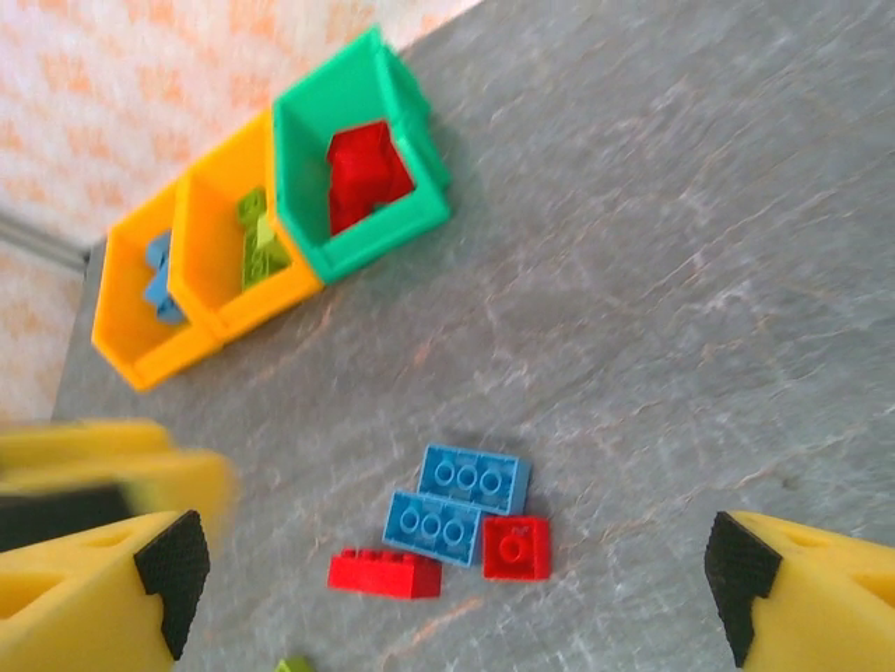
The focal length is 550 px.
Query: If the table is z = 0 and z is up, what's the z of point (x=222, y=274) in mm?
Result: 40 mm
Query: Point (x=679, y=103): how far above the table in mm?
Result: 0 mm
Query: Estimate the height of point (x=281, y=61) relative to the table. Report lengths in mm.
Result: 45 mm
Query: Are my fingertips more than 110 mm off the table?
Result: yes
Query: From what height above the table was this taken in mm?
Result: 313 mm
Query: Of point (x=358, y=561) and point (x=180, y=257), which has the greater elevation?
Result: point (x=180, y=257)
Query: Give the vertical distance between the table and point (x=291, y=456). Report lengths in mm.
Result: 0 mm
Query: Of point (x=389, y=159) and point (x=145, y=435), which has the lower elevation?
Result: point (x=389, y=159)
